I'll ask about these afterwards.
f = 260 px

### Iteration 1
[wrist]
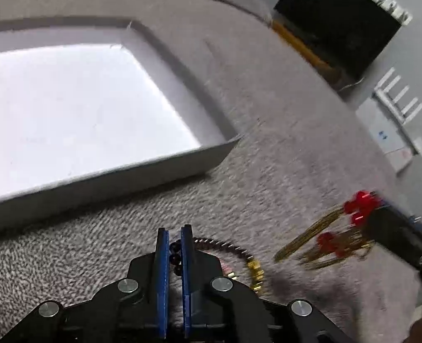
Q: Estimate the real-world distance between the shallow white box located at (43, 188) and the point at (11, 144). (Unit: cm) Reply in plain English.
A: roughly 7.6 centimetres
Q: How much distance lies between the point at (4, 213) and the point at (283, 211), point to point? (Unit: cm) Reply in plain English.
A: ~20.3 centimetres

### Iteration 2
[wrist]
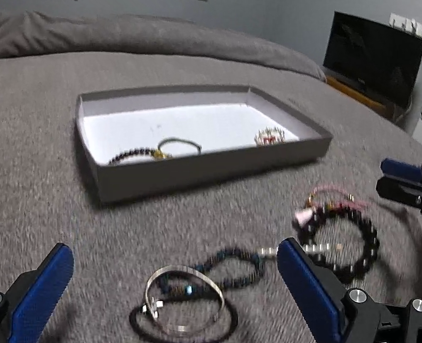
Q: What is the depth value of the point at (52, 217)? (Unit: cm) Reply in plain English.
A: Maybe 16.7 centimetres.
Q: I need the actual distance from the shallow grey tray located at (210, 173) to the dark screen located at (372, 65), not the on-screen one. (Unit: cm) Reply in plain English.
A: Estimated: 162.1 centimetres.
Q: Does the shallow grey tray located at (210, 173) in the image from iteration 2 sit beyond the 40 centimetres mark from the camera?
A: No.

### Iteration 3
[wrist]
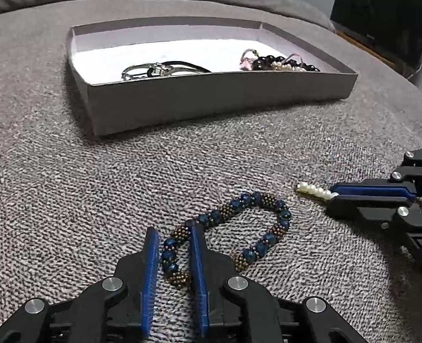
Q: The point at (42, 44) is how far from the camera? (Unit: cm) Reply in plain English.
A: Maybe 27.2 centimetres.
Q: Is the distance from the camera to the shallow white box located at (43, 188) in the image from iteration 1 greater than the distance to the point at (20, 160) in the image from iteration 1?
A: No.
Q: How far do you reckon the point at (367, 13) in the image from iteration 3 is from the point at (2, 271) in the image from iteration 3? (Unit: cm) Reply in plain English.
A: The distance is about 184.5 centimetres.

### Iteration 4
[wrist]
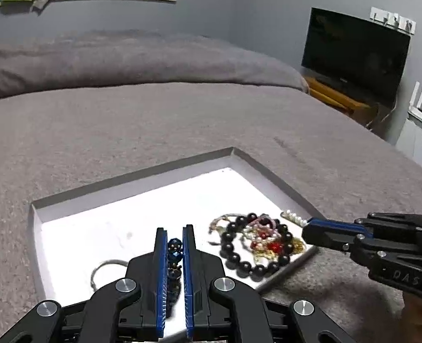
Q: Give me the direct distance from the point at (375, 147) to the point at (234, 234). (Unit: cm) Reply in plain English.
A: ~55.9 centimetres
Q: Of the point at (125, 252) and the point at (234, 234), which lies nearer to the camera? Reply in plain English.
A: The point at (125, 252) is in front.
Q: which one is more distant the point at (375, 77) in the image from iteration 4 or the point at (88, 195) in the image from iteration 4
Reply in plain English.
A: The more distant is the point at (375, 77) in the image from iteration 4.
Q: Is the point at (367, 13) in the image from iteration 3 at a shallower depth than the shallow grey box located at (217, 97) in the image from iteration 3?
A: No.
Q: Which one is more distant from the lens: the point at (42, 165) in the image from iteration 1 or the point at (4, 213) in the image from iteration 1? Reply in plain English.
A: The point at (42, 165) in the image from iteration 1, it's more distant.
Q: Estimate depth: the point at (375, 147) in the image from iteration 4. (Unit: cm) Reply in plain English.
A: 60.6 centimetres.
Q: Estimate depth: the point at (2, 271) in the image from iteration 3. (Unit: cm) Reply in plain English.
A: Around 7.6 centimetres.
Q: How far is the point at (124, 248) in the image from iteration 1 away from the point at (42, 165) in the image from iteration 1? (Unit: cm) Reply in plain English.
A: 7.2 centimetres
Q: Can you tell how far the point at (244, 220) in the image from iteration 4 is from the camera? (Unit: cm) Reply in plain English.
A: I'd estimate 28.8 centimetres.
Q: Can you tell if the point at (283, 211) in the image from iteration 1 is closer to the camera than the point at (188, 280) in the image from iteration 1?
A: No.
